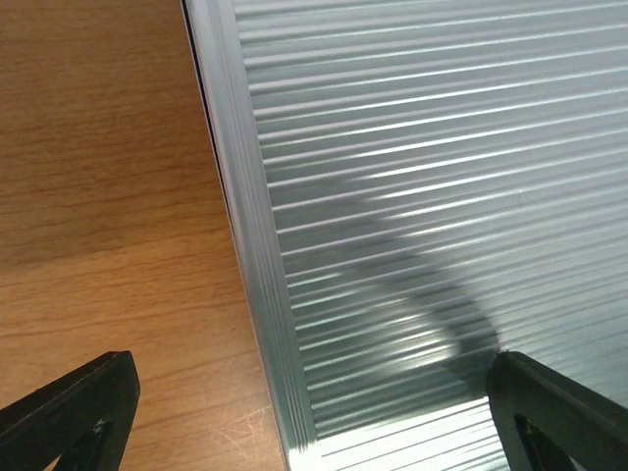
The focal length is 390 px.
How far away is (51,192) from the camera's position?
126mm

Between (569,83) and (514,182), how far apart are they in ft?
0.09

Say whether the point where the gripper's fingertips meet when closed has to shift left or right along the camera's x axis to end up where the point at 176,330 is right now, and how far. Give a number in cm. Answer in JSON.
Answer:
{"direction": "left", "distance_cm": 5.0}

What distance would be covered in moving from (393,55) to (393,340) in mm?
63

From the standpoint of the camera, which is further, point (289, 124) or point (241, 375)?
point (241, 375)

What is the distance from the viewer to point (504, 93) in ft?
0.28

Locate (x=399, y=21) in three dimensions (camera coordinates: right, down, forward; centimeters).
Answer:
(1.9, -4.6, 8.0)

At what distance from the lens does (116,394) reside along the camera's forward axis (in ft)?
0.28

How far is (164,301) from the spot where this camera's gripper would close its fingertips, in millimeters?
70

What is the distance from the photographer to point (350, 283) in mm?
84

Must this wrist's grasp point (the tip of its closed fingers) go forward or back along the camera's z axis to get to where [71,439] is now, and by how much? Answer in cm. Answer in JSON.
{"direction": "back", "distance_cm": 2.5}

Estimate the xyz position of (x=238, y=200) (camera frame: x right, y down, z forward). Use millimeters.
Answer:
(-14, -7, 77)

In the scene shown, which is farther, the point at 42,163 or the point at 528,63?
the point at 42,163

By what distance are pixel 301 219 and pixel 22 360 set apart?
0.12 meters

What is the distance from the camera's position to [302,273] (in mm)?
82

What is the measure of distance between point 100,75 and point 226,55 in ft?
0.25

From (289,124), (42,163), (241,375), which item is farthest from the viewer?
(241,375)

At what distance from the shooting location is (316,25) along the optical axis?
7.6 cm

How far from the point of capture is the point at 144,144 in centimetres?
13.0

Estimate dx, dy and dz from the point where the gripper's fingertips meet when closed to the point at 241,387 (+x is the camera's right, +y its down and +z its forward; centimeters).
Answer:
(-2.7, 2.4, 5.4)

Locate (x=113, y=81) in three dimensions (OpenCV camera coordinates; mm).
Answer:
(-65, -51, 125)

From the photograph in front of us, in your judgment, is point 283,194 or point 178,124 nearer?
point 283,194

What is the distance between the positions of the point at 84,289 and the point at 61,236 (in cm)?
2.0

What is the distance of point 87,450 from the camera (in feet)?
0.26

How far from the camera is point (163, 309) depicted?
139 mm

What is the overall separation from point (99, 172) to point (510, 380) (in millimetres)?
135

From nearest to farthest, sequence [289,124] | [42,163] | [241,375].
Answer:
[289,124] → [42,163] → [241,375]
